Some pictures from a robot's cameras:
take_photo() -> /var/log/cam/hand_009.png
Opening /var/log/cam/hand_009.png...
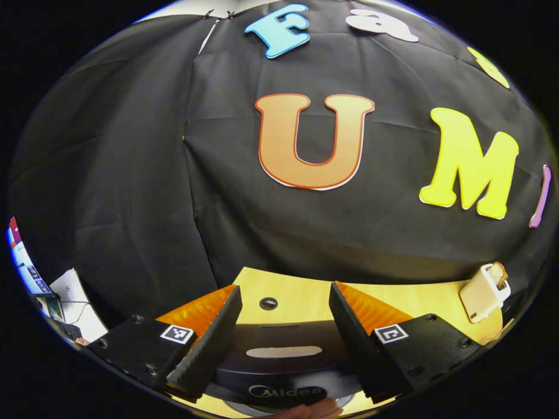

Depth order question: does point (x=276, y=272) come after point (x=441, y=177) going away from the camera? Yep
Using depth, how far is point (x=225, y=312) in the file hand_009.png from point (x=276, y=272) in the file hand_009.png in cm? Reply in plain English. Somewhere around 56.6 cm.
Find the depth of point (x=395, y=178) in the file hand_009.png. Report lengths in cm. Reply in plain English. I'd estimate 36.0 cm.
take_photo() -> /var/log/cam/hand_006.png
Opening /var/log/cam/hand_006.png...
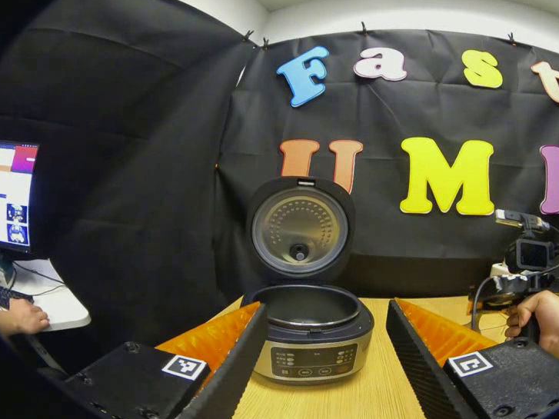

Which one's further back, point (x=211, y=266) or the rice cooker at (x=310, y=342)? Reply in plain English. Point (x=211, y=266) is the more distant one.
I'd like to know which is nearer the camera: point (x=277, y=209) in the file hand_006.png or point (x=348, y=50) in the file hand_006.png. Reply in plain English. Going with point (x=277, y=209) in the file hand_006.png.
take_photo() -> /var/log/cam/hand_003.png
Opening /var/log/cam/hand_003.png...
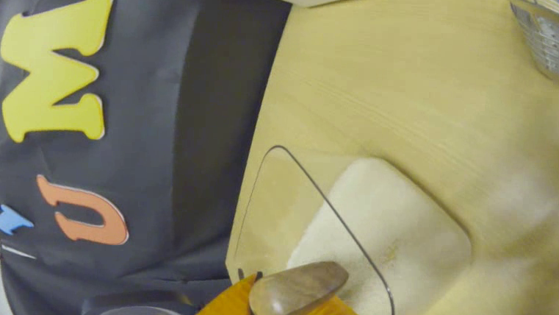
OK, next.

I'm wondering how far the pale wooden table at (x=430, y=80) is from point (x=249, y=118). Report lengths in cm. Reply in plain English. My estimate is 40.4 cm.
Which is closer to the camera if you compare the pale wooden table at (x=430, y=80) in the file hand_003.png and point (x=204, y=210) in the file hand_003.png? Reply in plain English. That's the pale wooden table at (x=430, y=80) in the file hand_003.png.
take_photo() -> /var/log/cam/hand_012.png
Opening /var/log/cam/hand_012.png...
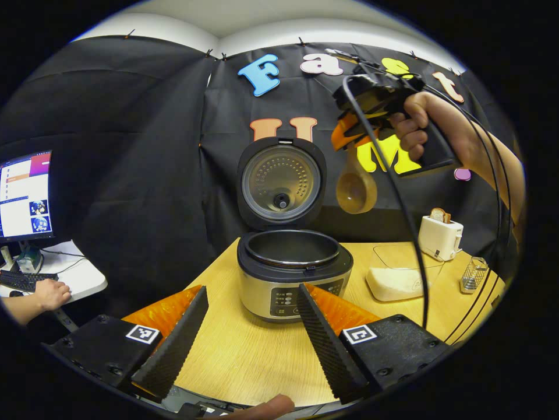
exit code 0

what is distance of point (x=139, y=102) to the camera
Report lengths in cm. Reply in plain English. I'd estimate 51.0 cm.
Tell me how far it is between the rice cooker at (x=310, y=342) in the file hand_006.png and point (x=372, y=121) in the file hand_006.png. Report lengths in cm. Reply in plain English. It comes to 80.2 cm.
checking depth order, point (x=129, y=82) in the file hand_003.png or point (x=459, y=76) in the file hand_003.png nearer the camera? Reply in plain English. Point (x=459, y=76) in the file hand_003.png is closest.
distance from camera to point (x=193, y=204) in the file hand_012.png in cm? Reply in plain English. That's 83.6 cm.
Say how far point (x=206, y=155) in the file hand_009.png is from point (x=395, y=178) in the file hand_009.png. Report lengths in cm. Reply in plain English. Best guess: 53.8 cm.
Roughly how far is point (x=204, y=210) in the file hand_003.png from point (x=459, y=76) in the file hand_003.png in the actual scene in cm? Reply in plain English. Close to 67.8 cm.
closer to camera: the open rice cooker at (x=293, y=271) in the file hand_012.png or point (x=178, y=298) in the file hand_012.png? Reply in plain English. Point (x=178, y=298) in the file hand_012.png sits closer.
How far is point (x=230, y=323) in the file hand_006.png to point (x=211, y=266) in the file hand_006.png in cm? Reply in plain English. Roughly 89.7 cm.
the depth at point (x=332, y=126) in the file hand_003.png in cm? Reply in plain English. Around 33.9 cm.
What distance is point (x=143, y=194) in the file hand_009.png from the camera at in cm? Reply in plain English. Roughly 49.3 cm.
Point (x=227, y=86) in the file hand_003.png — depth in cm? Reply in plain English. 46.6 cm from the camera.
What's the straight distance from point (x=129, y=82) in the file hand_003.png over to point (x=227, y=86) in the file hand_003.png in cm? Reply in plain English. Approximately 19.7 cm.
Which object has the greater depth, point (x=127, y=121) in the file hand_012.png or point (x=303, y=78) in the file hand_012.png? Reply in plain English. Point (x=303, y=78) in the file hand_012.png sits farther back.
